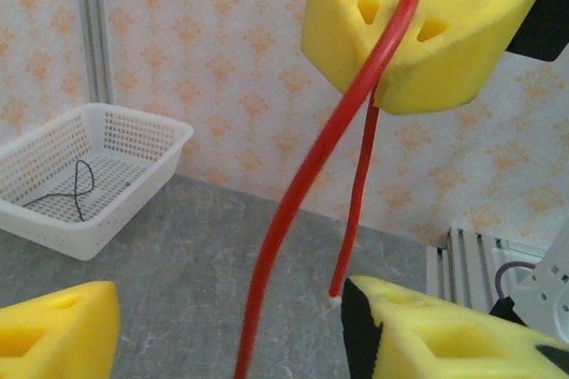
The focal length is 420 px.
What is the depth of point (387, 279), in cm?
63.8
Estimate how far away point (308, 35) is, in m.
0.114
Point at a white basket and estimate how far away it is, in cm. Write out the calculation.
Location: (132, 147)
Edges: (10, 232), (129, 109)
Size in the image = √((129 - 10)² + (232 - 109)²) = 171 px
True size ≈ 32.6 cm
Depth = focal length × true size / size in the image = 420 × 32.6 / 171 = 80.1 cm
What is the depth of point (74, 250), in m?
0.620
